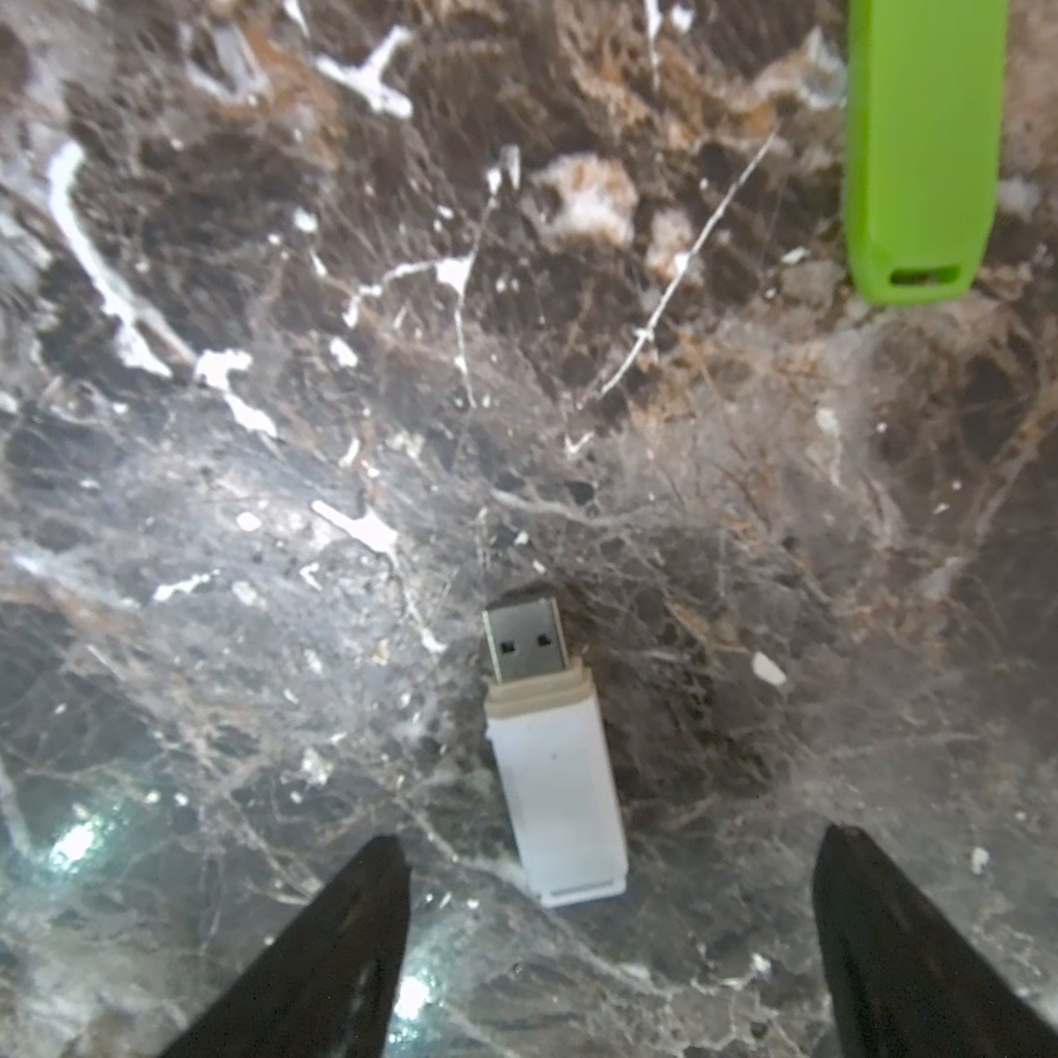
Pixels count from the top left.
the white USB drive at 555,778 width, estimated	0.02 m
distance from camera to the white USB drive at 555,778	0.10 m
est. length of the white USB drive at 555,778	0.05 m
